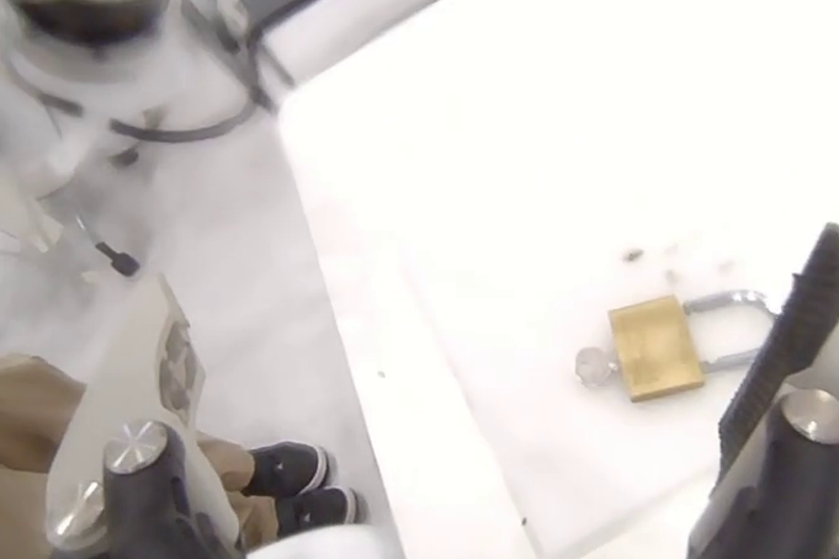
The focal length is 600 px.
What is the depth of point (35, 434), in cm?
65.7
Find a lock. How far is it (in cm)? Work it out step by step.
Pixel: (657, 357)
Endpoints: (662, 296), (685, 391)
Size in the image = √((685 - 662)² + (391 - 296)²) = 98 px
True size ≈ 4.7 cm
Depth = focal length · true size / size in the image = 600 · 4.7 / 98 = 28.8 cm
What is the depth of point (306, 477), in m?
0.934
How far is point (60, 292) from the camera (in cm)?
142.9
